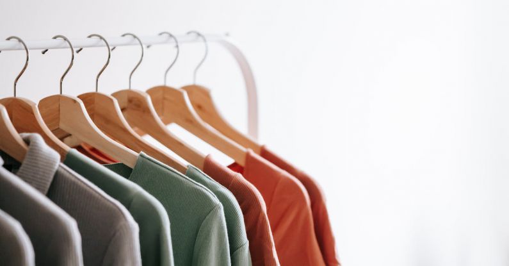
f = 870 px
distance from camera to the wooden hanger at (x=117, y=121) (meters)? Round it. Digits only.

1.3

